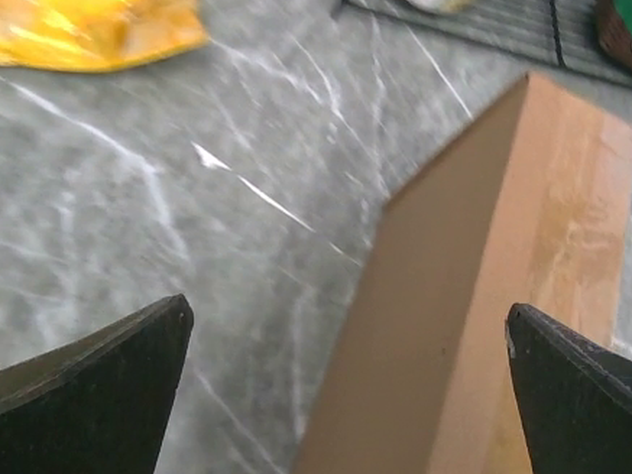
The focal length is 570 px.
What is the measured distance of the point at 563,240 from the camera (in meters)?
0.22

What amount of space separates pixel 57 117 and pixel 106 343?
306 mm

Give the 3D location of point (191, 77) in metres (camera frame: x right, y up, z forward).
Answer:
(-0.087, 0.113, 0.410)

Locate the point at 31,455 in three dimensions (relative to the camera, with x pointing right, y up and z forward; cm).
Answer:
(-4.1, -3.2, 8.5)

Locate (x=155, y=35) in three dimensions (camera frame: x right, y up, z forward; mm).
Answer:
(-102, 129, 375)

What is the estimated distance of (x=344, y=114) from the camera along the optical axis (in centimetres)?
43.5

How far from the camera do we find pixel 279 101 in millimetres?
423

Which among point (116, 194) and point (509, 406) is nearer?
point (509, 406)

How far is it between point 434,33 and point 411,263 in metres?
0.28

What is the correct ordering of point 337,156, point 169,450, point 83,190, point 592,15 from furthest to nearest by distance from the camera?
point 592,15 → point 337,156 → point 83,190 → point 169,450

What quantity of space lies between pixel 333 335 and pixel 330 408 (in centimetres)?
6.2

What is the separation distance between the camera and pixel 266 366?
359mm

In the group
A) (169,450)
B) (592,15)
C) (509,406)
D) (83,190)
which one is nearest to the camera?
(509,406)

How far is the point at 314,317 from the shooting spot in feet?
1.24

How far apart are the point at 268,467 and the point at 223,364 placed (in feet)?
0.22

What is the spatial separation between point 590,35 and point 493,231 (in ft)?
1.40

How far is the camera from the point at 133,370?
11.9 cm

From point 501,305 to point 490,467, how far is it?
5.7 centimetres

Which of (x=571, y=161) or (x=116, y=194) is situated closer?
(x=571, y=161)

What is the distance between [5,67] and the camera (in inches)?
14.84

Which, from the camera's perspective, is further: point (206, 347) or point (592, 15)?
point (592, 15)

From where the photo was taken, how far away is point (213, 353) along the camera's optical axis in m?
0.35

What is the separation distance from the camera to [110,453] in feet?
0.36
